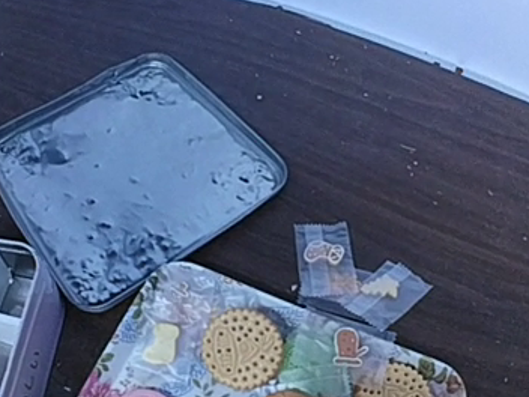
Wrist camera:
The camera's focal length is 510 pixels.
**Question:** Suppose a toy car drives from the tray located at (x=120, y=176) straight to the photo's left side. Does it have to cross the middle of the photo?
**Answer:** No.

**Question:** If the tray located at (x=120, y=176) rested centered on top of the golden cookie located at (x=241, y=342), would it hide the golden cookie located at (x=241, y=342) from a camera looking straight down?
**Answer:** Yes.

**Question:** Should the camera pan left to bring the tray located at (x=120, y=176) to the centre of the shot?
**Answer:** Yes.

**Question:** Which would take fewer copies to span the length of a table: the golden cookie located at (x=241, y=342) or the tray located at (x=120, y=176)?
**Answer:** The tray.

